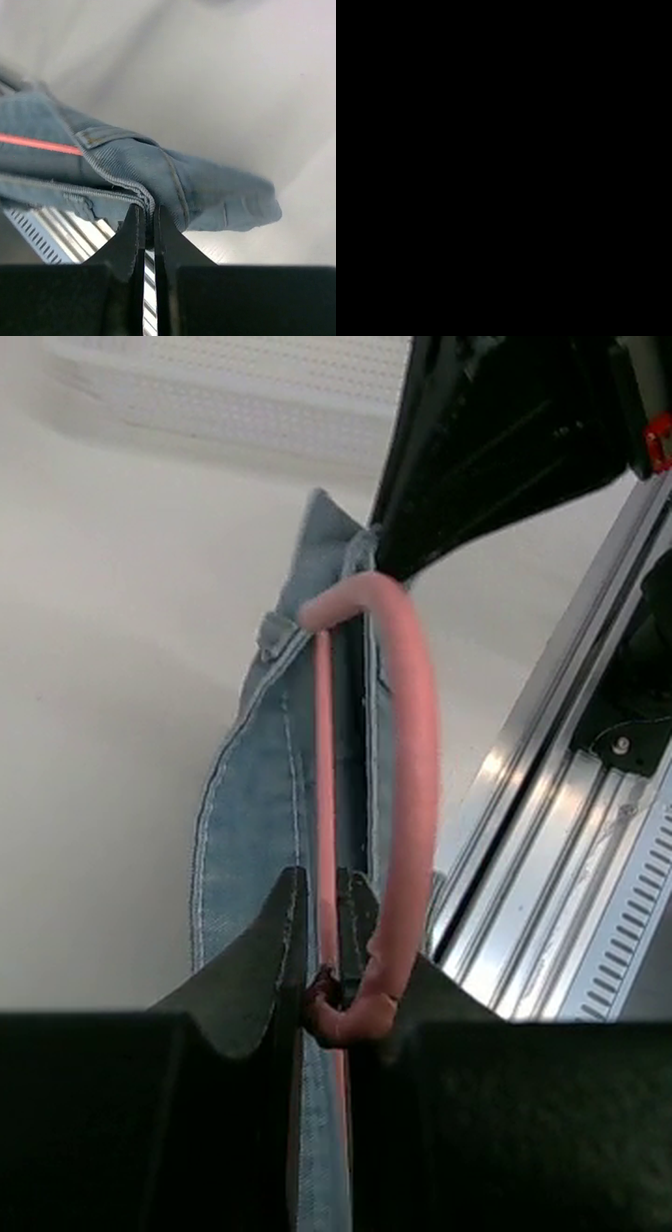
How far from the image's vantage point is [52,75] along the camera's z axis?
0.568 meters

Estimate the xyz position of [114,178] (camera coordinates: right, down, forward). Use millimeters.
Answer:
(-25, 5, 142)

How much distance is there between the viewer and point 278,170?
0.452 meters

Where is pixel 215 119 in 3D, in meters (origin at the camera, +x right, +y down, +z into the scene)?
(0.074, -0.077, 0.485)

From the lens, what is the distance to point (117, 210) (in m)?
0.146

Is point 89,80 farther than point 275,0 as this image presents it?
Yes

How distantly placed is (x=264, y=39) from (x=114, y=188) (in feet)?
1.435

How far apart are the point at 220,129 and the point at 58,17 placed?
0.393 metres

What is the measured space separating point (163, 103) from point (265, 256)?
0.935ft

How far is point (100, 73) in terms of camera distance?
1.788ft

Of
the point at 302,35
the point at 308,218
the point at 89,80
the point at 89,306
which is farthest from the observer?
the point at 89,80

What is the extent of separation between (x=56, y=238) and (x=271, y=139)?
0.389 meters

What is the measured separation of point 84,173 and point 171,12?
46.8 cm

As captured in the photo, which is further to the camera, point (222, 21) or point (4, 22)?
point (4, 22)

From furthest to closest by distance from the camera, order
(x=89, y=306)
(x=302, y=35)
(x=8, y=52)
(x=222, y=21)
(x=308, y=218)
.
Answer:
(x=8, y=52) → (x=222, y=21) → (x=302, y=35) → (x=308, y=218) → (x=89, y=306)

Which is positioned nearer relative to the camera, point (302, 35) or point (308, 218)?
point (308, 218)

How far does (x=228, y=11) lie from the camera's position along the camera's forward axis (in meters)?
0.508

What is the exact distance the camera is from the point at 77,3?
581 mm

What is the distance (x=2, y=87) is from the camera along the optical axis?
595 millimetres

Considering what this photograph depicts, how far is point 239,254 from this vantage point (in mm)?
446

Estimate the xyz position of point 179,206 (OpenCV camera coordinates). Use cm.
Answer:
(0.6, 1.9, 14.8)

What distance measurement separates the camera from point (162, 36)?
1.733 feet

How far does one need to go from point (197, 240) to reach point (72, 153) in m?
0.345
